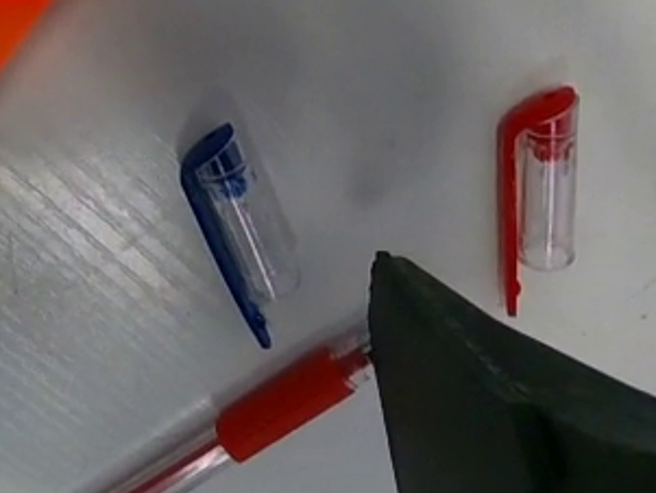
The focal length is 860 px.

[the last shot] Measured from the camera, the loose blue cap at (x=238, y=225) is 159 mm away.
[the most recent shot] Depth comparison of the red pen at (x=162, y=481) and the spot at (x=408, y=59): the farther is the red pen at (x=162, y=481).
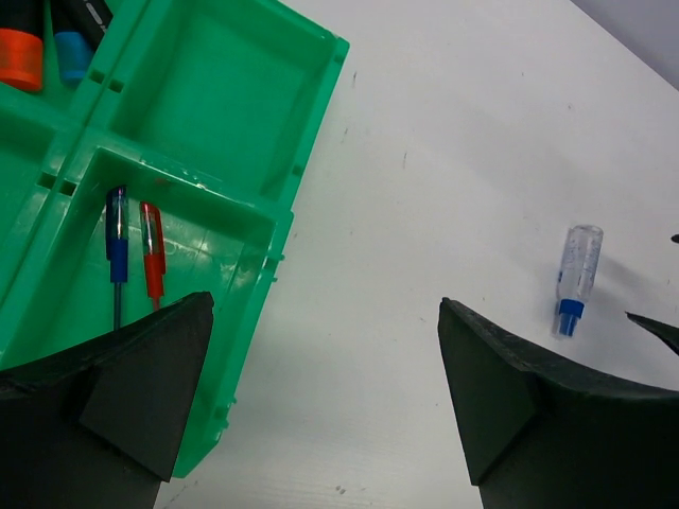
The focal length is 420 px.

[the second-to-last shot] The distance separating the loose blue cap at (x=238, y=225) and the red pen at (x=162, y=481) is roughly 66 mm.
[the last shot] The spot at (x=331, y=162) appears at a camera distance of 365 mm.
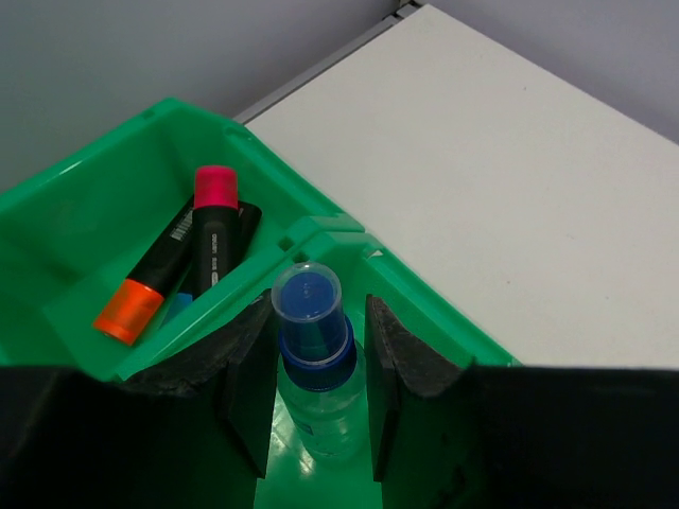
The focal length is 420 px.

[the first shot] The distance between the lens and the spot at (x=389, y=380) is 132 mm.
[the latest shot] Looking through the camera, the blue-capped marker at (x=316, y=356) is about 119 mm away.
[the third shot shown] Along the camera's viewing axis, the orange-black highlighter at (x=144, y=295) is 240 mm out.
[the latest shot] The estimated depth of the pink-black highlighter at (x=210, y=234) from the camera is 244 mm.
